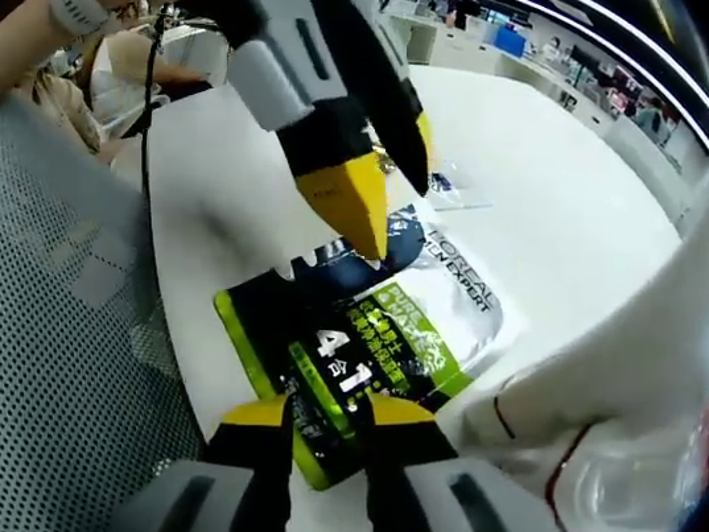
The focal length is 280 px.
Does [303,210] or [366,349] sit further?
[303,210]

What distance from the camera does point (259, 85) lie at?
0.07 metres

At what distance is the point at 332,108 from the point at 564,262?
0.764ft

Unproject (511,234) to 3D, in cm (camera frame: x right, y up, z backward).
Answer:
(13.0, 2.7, -20.3)

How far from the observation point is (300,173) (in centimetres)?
8.9

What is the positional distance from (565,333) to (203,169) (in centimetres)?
32.1

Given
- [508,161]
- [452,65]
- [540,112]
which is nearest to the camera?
[508,161]

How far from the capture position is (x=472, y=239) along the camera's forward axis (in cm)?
19.2

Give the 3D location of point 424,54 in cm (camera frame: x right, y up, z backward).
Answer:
(97.1, 272.8, -274.3)

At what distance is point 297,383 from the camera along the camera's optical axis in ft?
0.40

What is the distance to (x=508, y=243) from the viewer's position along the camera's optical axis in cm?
19.6

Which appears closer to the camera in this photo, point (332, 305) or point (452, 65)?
point (332, 305)

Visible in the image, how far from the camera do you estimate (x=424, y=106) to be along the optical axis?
0.33 m

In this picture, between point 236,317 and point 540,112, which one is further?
point 540,112

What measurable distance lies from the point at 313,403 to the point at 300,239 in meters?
0.10

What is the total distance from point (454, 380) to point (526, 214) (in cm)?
17.9

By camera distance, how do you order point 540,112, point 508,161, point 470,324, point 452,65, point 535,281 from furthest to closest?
1. point 452,65
2. point 540,112
3. point 508,161
4. point 535,281
5. point 470,324

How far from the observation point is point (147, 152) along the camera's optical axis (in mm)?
231

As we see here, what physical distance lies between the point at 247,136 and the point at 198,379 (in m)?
0.23

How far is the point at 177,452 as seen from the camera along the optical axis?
0.10 m

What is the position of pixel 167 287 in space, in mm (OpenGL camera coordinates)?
(-115, -12, -142)

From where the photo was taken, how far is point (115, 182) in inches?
6.16

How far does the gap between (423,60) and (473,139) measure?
3.67 metres
